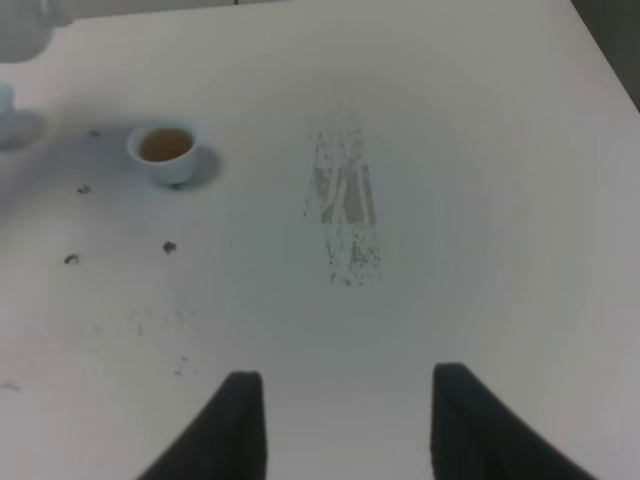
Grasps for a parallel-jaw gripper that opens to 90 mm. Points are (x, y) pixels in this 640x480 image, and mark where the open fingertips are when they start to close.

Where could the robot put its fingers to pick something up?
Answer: [[124, 178], [217, 153]]

